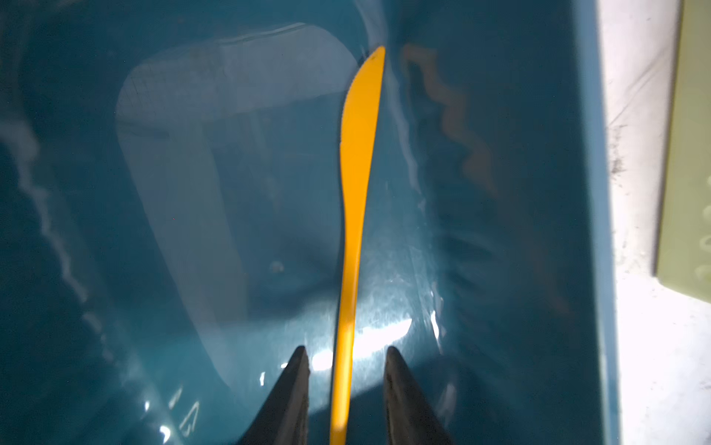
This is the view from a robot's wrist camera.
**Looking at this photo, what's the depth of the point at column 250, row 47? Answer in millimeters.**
About 92 mm.

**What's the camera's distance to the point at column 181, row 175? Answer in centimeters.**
9.5 cm or so.

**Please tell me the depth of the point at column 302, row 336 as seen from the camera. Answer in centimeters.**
Approximately 11.3 cm.

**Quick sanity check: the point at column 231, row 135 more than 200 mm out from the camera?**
No

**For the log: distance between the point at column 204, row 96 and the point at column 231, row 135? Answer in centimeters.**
Roughly 1.5 cm.

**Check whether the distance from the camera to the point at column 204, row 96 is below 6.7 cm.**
No

